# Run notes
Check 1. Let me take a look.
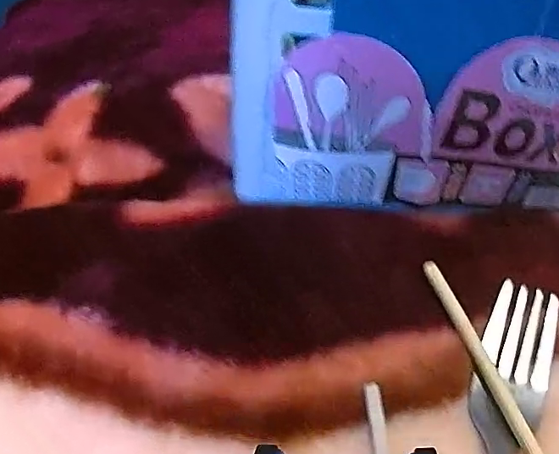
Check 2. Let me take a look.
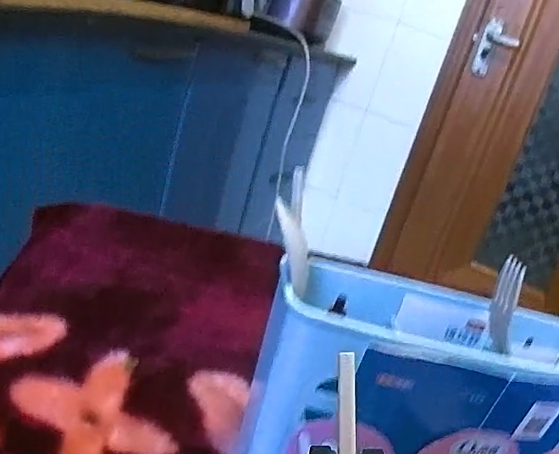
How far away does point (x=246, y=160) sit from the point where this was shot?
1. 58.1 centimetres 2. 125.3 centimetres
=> 2.
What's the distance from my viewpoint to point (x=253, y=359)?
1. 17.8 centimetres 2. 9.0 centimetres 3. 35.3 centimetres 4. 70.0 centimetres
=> 3.
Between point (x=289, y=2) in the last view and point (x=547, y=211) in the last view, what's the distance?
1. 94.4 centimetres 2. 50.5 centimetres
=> 1.
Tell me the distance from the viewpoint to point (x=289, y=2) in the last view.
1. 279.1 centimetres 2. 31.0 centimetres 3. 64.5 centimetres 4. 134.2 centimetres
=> 4.
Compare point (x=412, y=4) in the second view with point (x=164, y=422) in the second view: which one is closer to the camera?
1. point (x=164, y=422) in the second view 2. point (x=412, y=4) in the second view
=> 1.
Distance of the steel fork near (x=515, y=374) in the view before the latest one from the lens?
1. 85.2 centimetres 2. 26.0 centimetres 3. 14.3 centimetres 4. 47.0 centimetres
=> 3.
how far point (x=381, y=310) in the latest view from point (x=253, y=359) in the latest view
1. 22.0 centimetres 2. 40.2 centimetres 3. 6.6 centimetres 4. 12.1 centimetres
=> 4.
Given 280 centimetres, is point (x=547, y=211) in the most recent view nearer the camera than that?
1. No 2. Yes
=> 2.
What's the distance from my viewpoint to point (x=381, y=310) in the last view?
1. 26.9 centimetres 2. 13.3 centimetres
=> 1.
